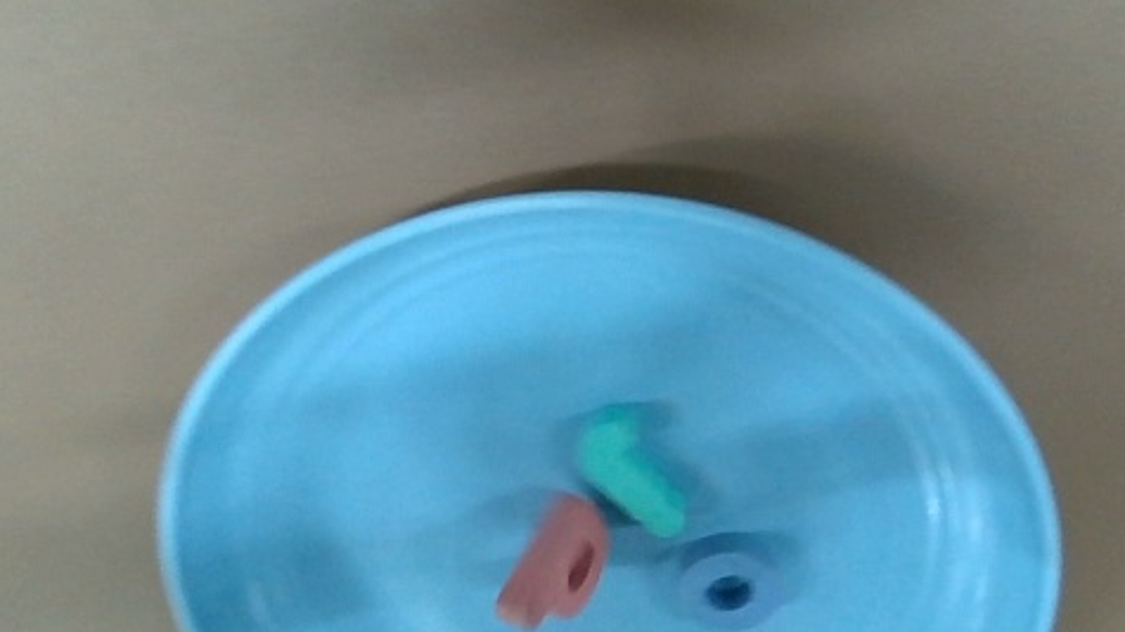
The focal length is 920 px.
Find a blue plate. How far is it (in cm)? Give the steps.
Location: (373, 450)
Opposite edges: (162, 542), (1057, 542)
Span in the image = 1057 - 162 = 895 px
Physical span ~ 19.0 cm
Distance from the camera = focal length * physical span / span in the image = 920 * 19.0 / 895 = 19.5 cm
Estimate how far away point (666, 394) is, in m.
0.20
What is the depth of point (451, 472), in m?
0.21
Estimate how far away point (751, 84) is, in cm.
17.4
